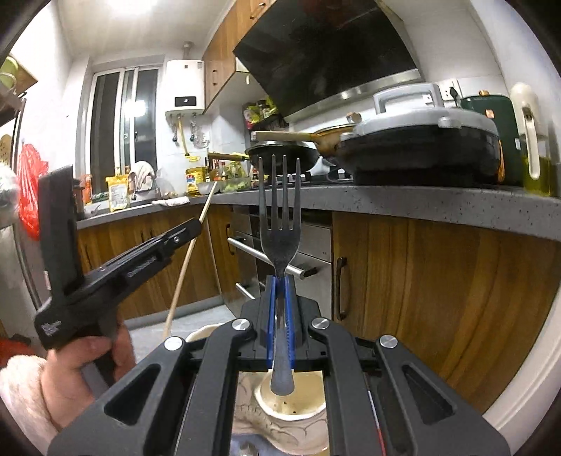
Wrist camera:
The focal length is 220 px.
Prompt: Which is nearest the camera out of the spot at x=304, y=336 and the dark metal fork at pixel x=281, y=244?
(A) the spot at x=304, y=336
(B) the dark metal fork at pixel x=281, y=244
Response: (A) the spot at x=304, y=336

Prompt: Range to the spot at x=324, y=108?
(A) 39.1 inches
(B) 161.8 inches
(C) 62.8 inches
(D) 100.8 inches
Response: (A) 39.1 inches

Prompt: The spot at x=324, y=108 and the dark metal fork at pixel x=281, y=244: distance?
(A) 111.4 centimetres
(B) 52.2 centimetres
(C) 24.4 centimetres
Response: (A) 111.4 centimetres

